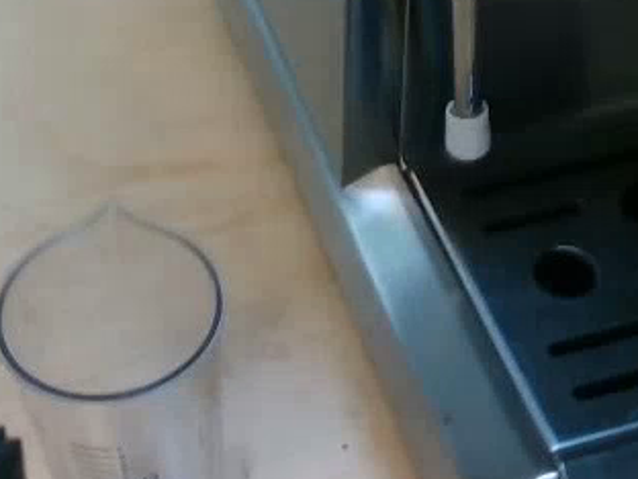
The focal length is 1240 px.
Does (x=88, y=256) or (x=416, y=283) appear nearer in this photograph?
(x=88, y=256)

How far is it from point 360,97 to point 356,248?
4.6cm

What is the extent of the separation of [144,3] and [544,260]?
24.2 cm

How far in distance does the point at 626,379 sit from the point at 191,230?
173mm

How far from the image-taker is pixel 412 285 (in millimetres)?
364

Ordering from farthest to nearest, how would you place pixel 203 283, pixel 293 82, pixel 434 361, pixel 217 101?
pixel 217 101 > pixel 293 82 > pixel 434 361 > pixel 203 283

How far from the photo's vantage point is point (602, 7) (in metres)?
0.369

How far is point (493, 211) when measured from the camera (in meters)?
0.378

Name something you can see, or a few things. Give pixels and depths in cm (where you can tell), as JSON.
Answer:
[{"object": "clear measuring glass", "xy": [113, 416]}, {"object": "steam wand", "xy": [465, 15], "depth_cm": 32.5}]

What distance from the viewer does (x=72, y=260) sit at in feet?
0.990

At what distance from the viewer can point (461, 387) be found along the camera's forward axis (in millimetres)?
340

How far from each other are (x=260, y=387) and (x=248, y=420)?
0.013 meters

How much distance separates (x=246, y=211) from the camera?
45.3 centimetres

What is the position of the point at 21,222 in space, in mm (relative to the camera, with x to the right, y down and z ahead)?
(-108, -6, 450)

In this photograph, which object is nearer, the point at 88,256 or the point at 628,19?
the point at 88,256

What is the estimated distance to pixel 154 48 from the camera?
0.512m

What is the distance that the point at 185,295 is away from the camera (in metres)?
0.300

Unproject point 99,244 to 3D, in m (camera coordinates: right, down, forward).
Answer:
(-0.054, 0.001, 0.303)
